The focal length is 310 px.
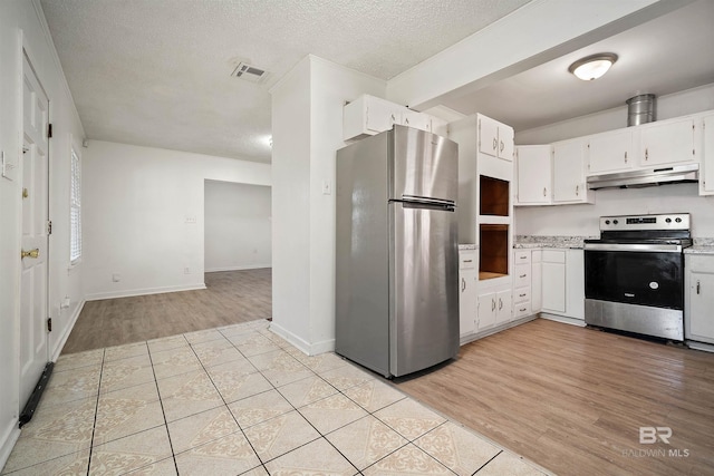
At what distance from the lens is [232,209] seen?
27.5 feet

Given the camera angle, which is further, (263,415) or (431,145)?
(431,145)

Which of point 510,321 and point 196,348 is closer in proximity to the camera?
point 196,348

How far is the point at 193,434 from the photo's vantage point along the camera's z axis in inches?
62.9

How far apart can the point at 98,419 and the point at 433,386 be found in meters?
2.00

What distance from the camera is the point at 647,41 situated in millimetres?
2461

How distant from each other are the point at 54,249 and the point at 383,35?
3.31 m

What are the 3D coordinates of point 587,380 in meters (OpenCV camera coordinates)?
(1.64, 1.01, 2.21)

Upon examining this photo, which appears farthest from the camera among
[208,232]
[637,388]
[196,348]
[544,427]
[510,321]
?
[208,232]

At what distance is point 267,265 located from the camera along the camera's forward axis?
8.93 metres

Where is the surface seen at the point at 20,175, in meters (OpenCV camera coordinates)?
(-1.84, -0.34, 1.70)

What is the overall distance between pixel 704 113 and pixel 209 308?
589 cm

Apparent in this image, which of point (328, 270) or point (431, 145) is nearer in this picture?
point (431, 145)

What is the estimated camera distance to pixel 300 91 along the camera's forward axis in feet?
9.16

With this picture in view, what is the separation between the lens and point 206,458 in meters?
1.42

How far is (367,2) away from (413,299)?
201 cm

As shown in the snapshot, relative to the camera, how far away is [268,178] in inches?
269

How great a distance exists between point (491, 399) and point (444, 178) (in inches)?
61.3

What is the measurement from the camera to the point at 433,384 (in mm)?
2164

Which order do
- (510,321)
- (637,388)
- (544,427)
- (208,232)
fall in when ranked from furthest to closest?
1. (208,232)
2. (510,321)
3. (637,388)
4. (544,427)

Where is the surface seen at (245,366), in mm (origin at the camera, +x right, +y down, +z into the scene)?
(-867, 1002, 2424)

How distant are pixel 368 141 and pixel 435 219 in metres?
0.79

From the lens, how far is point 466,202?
310 cm
